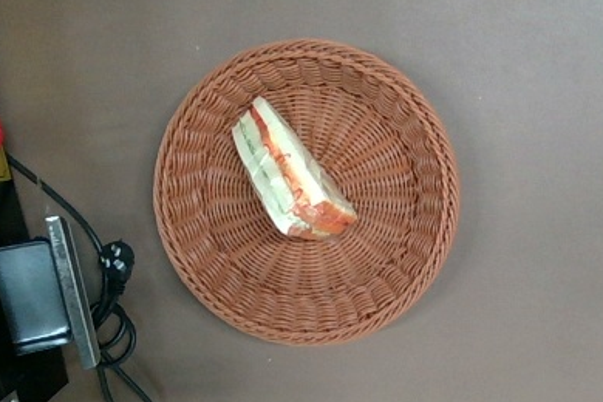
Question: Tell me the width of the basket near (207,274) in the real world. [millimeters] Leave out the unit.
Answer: 295

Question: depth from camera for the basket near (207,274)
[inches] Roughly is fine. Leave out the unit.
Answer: 24

